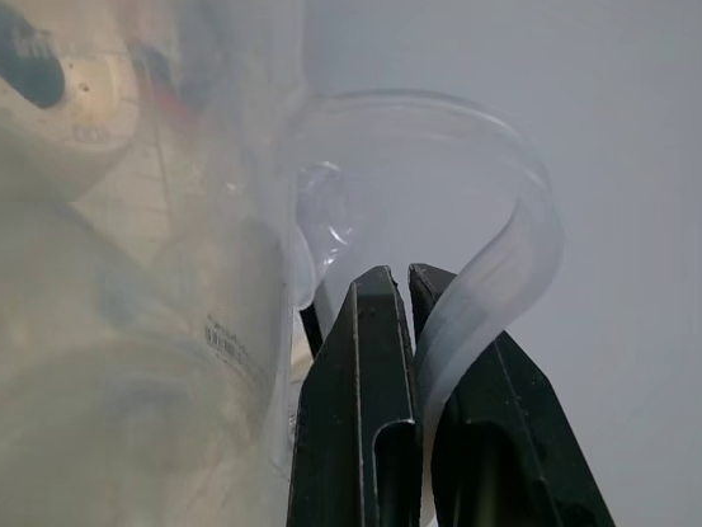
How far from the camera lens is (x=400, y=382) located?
64mm

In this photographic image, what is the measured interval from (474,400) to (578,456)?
0.014 metres

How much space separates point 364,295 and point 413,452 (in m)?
0.026

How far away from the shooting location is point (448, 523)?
6.9cm

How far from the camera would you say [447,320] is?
0.072 meters

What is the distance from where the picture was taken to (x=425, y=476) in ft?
0.230

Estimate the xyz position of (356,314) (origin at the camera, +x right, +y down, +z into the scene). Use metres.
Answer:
(0.001, 0.008, 0.076)

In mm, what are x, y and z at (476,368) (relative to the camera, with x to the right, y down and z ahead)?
(17, 14, 67)

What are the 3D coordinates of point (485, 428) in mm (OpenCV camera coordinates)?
(16, 20, 61)

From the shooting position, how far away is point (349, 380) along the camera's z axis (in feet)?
0.215

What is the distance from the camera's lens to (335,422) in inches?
2.41

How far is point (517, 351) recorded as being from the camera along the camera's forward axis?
6.9cm

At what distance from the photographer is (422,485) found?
68mm

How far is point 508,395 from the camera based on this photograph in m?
0.063
